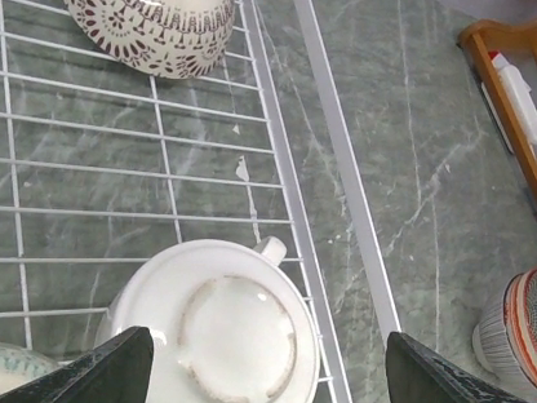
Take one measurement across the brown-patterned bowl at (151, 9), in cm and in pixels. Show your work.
Real size ≈ 9.6 cm
Opposite edges: (75, 21), (233, 21)
Size in pixels = 233 - 75 = 158 px
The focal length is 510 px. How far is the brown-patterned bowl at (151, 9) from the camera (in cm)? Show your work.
Distance from the camera = focal length × real size / size in pixels = 510 × 9.6 / 158 = 31.0 cm
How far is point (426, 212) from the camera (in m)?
0.498
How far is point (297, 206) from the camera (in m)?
0.337
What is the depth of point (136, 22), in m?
0.287
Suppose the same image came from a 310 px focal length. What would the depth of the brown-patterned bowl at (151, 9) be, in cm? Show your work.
Distance from the camera = focal length × real size / size in pixels = 310 × 9.6 / 158 = 18.8 cm
